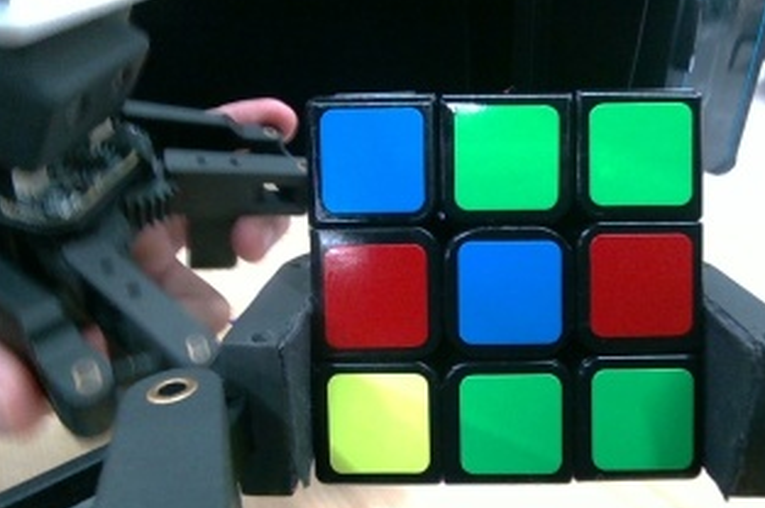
the multicoloured plastic puzzle cube at (504, 211) width, estimated: 57 mm
the multicoloured plastic puzzle cube at (504, 211) distance to camera: 78 mm
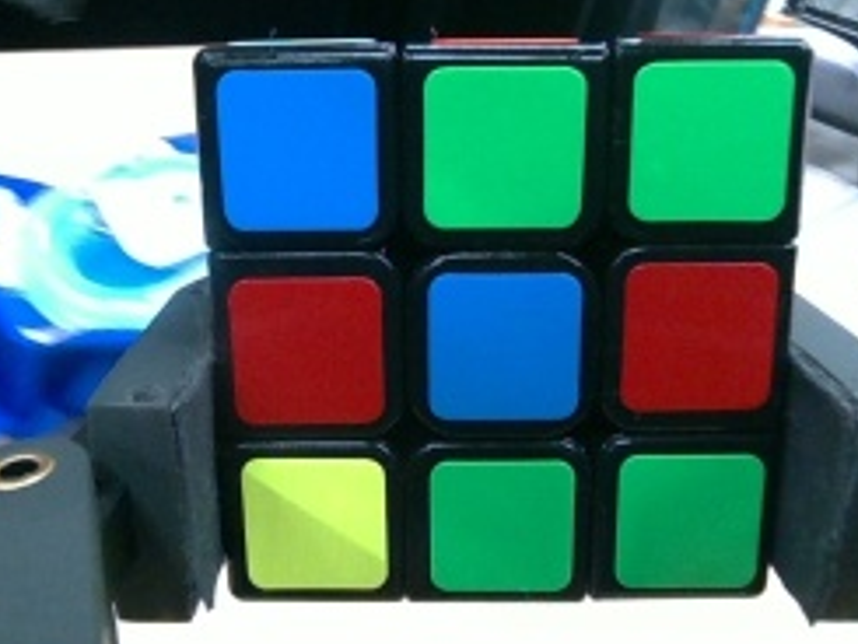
the multicoloured plastic puzzle cube at (502, 211) distance to camera: 76 mm
